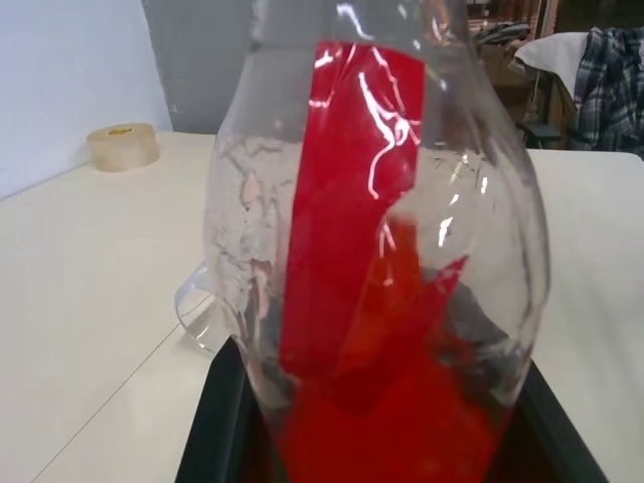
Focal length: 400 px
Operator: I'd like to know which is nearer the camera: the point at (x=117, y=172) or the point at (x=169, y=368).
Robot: The point at (x=169, y=368).
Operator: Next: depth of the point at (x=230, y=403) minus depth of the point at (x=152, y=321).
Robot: -258 millimeters.
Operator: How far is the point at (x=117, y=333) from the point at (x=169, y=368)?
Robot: 67 millimeters.
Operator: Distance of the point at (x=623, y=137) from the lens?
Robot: 1040 millimeters.
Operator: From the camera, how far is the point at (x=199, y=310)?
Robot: 320 millimeters.
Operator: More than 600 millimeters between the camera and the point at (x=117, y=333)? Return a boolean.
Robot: False
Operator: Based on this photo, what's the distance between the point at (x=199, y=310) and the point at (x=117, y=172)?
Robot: 438 millimeters.
